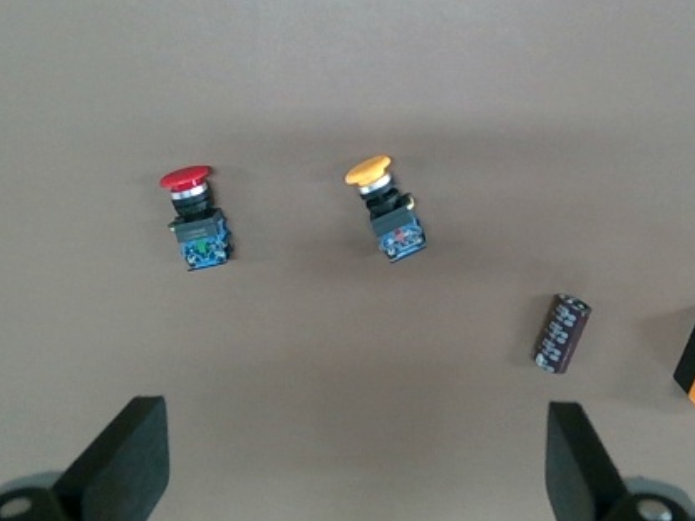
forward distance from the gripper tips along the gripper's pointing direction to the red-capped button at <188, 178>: 0.34 m
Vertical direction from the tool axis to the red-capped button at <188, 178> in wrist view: up
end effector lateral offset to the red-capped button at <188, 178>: 0.15 m to the left
